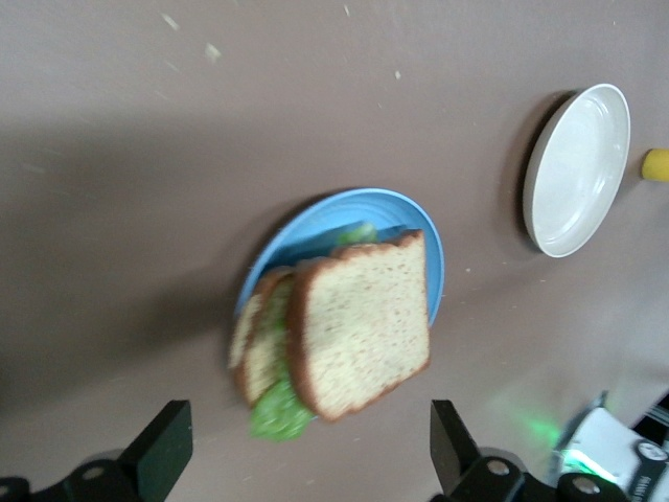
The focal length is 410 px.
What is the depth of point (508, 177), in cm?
43.4
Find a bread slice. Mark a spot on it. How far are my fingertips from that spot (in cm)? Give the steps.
Where the fingertips would meet: pixel (312, 408), depth ≈ 16.4 cm
Bread slice: pixel (356, 319), depth ≈ 27.7 cm
Ahead = object depth − fingertip depth = 27.7 − 16.4 = 11.3 cm
Right of the fingertips ≈ 2.3 cm
Down from the fingertips ≈ -1.9 cm
Total distance = √(ahead² + right² + down²) = √(11.3² + 2.3² + (-1.9)²) = 11.7 cm
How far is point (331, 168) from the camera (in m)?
0.30
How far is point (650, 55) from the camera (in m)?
0.52
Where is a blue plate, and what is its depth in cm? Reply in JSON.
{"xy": [309, 235], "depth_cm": 30.3}
